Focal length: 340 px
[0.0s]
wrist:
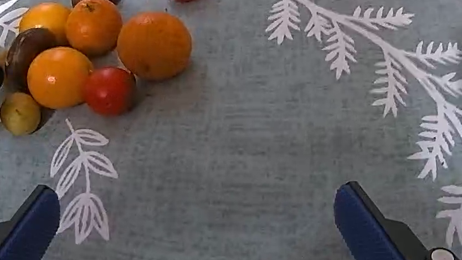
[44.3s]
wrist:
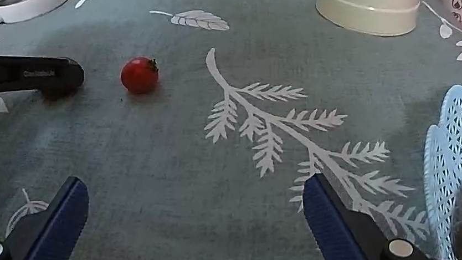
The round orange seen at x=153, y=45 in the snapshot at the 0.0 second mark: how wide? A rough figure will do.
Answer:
Best guess: 41 millimetres.
